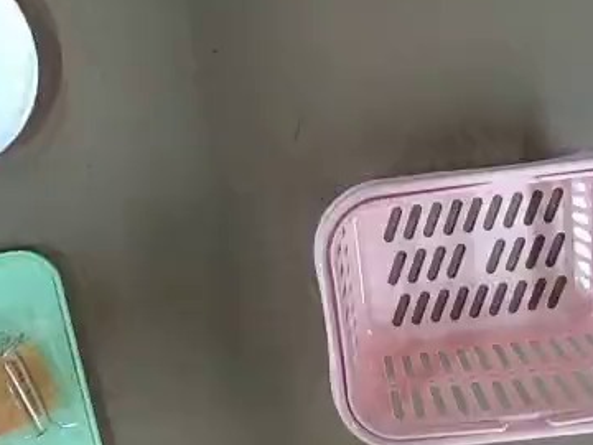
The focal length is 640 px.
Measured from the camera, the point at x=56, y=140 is 0.589 metres away.
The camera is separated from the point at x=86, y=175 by 0.594 metres.
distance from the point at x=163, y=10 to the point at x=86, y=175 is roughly 0.164 metres
